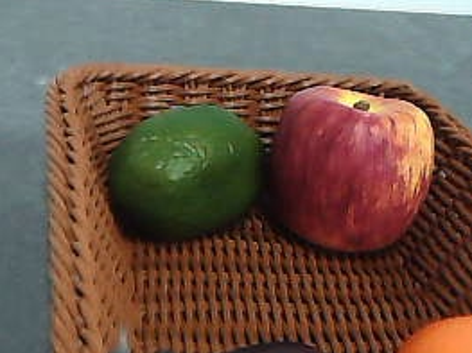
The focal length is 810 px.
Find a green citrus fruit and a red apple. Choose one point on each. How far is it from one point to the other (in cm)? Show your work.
Green citrus fruit: pixel (187, 167), depth ≈ 34.3 cm
Red apple: pixel (350, 162), depth ≈ 34.0 cm
Difference in the image plane ≈ 6.8 cm
Depth difference = 34.3 − 34.0 = 0.3 cm
Straight-line distance = √(difference in the image plane² + depth difference²) = √(6.8² + 0.3²) = 6.8 cm
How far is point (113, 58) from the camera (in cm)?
59.9
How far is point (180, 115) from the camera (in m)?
0.360
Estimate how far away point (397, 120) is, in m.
0.346
